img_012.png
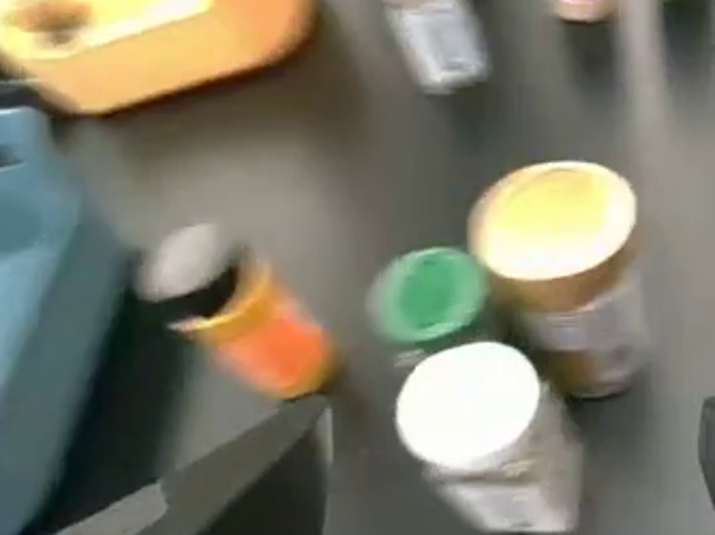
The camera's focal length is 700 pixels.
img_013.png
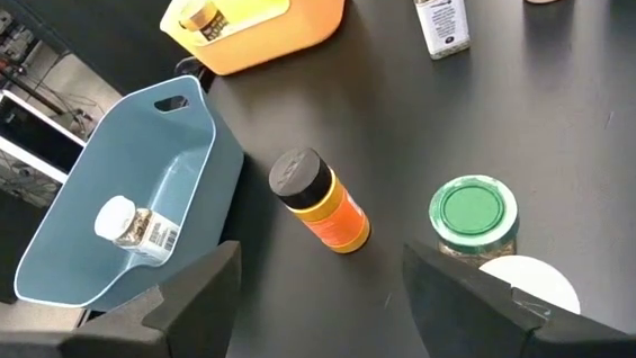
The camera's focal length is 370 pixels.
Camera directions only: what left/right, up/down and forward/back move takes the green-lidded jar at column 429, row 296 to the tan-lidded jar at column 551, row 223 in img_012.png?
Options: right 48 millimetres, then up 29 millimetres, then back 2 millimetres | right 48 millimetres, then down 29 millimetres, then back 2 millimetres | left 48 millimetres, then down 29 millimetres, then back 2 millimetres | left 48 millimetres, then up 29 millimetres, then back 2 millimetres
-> right 48 millimetres, then up 29 millimetres, then back 2 millimetres
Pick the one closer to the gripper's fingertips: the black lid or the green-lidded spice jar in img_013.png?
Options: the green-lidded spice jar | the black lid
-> the green-lidded spice jar
